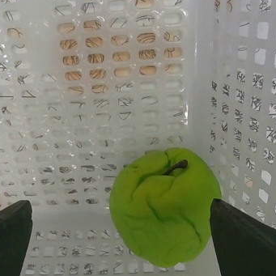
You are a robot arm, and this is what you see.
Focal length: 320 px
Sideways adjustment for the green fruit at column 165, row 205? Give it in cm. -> About 2.3 centimeters right, I think.
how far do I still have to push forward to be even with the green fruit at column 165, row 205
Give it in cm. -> About 1.1 centimeters, forward only.
